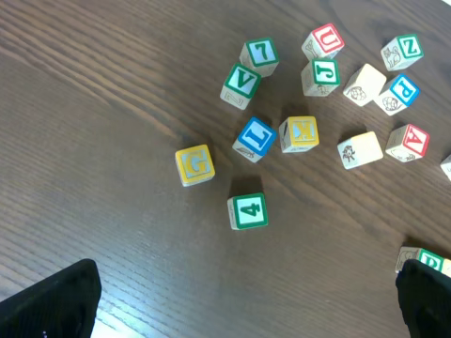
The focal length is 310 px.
Quick check: width of the green-lettered cube located at (247, 210)?

The real-world width of the green-lettered cube located at (247, 210) is close to 3.3 centimetres.

check: width of the yellow-topped cube located at (193, 158) < 2 centimetres?

nope

